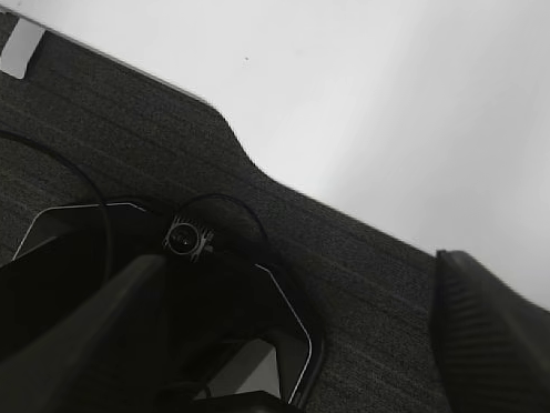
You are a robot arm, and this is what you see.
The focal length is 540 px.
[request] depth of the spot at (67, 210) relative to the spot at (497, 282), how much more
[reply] 81.8cm
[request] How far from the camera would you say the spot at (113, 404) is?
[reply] 9.4cm
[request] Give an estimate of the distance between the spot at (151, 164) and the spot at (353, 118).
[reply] 74.8cm
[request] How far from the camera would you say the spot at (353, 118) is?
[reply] 30.1cm
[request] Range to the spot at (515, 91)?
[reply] 28.7cm
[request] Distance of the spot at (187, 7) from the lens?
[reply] 32.0cm
